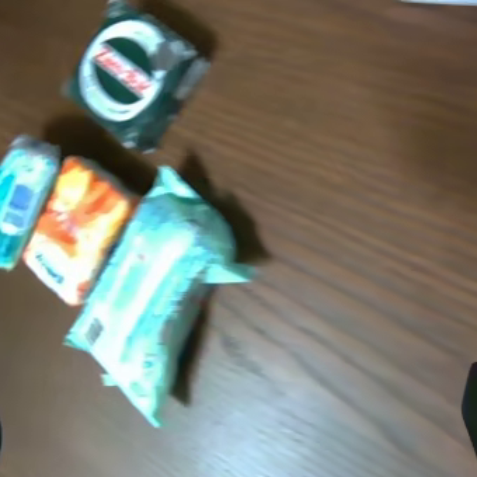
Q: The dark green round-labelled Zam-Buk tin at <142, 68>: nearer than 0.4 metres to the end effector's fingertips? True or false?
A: true
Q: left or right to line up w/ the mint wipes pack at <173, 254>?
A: left
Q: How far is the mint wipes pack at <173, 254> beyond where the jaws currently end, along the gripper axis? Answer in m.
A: 0.137 metres
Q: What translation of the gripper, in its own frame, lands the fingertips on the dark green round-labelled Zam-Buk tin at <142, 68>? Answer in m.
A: left 0.042 metres, then up 0.059 metres, then forward 0.196 metres
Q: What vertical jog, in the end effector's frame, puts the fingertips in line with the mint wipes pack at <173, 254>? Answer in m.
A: down 0.027 metres
